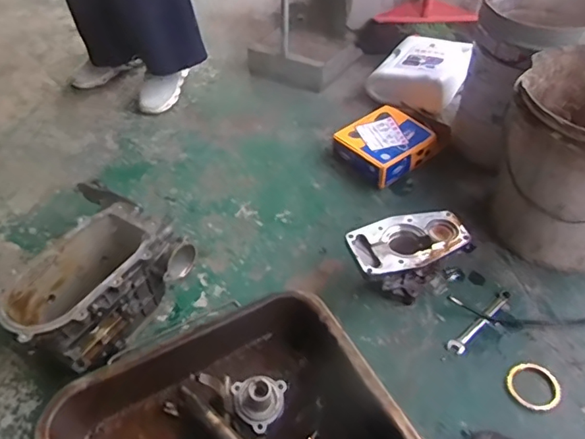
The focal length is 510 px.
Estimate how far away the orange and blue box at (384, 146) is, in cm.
119.8
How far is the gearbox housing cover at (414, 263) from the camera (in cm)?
92.3
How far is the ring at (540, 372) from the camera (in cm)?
80.2
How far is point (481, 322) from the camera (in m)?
0.887
